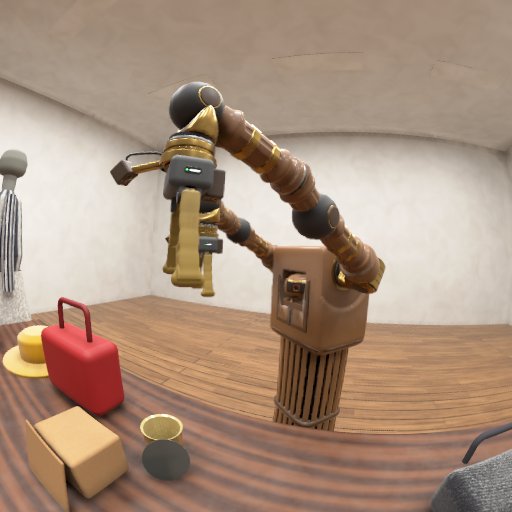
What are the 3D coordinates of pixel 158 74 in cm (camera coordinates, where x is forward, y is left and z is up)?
(273.8, 145.1, 270.1)

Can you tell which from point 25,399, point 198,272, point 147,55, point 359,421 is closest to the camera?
point 198,272

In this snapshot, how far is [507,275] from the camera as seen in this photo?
3154 mm

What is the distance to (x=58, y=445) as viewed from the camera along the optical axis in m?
0.21

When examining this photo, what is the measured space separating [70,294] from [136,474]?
4698 mm

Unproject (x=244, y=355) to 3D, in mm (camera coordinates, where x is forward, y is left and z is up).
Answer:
(2718, 135, -1171)

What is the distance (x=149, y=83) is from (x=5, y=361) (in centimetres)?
402.4

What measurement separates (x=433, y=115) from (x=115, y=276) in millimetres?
7089

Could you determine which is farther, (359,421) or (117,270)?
(117,270)

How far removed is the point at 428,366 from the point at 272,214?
3.83 meters

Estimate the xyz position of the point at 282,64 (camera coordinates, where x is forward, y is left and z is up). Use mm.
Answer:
(2603, -360, 2602)

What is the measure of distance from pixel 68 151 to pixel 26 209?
135.2 centimetres

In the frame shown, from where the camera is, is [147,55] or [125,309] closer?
[147,55]

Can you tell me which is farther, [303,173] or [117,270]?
[117,270]

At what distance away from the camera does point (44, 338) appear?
0.46m

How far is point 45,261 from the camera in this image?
313.1cm

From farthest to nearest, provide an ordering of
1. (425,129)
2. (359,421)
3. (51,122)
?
(425,129)
(51,122)
(359,421)

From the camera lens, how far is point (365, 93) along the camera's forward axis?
9.754ft

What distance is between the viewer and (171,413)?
1.701 feet

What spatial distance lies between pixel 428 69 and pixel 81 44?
458.2 centimetres

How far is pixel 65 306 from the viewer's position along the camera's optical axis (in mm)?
3527

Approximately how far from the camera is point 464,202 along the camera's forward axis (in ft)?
11.62

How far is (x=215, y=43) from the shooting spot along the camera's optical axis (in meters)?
2.21
